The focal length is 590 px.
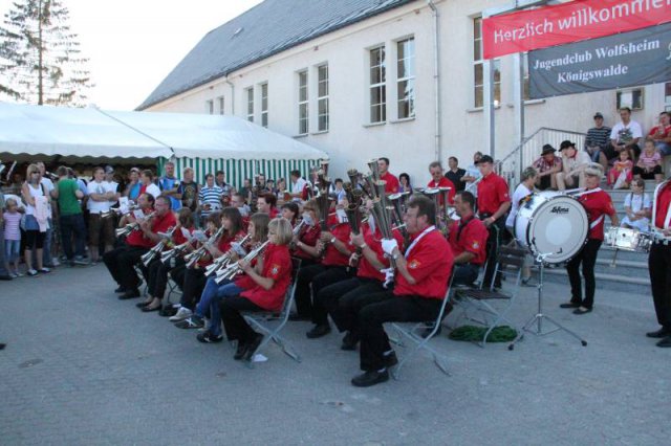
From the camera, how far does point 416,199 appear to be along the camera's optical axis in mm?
5020

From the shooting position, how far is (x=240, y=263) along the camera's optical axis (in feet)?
17.4

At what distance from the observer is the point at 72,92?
149 ft

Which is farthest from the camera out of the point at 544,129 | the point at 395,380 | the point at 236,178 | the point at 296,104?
the point at 296,104

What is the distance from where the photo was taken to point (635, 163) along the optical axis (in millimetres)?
10852

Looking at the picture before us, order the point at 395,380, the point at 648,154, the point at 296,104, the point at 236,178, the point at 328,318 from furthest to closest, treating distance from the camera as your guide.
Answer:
the point at 296,104 > the point at 236,178 > the point at 648,154 > the point at 328,318 > the point at 395,380

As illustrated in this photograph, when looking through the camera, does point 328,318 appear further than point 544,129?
No

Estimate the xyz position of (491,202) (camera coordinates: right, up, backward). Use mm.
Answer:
(2258, 296, -8484)

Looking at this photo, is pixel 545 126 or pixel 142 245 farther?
pixel 545 126

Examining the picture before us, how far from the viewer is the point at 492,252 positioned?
7941 mm

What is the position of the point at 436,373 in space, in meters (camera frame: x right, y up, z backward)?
(0.89, -1.32, -5.12)

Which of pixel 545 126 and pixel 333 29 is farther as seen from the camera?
pixel 333 29

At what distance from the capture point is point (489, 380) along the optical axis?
491 centimetres

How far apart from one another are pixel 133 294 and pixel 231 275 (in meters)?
3.57

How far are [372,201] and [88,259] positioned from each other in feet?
32.0

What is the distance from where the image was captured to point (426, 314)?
490cm

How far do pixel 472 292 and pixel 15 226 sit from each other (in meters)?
8.73

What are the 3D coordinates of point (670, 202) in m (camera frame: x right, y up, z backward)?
(3.35, 0.20, -5.84)

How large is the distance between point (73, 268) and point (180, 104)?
71.0ft

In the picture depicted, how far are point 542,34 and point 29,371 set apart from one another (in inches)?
370

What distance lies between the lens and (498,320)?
6.07 metres

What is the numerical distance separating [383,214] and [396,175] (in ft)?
39.7

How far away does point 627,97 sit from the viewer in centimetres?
1164
